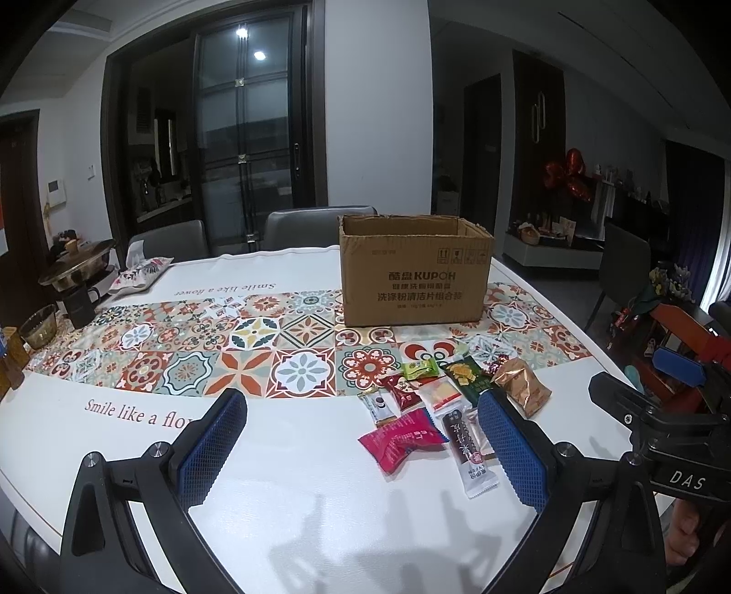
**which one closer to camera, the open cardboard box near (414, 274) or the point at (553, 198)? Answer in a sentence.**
Looking at the open cardboard box near (414, 274) and the point at (553, 198), what sits nearer the lens is the open cardboard box near (414, 274).

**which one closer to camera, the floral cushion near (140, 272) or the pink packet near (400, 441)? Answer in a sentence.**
Looking at the floral cushion near (140, 272) and the pink packet near (400, 441), what sits nearer the lens is the pink packet.

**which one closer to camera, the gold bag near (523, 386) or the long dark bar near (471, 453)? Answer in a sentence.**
Looking at the gold bag near (523, 386) and the long dark bar near (471, 453), what sits nearer the lens is the long dark bar.

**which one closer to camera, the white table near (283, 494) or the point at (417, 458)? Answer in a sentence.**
Looking at the white table near (283, 494) and the point at (417, 458), what sits nearer the lens is the white table near (283, 494).

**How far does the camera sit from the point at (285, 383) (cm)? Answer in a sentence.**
In this image, the depth of the point at (285, 383) is roughly 35.0 cm.

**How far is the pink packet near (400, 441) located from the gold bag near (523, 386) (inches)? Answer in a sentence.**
The vector from the pink packet near (400, 441) to the gold bag near (523, 386) has a length of 6.5 in.

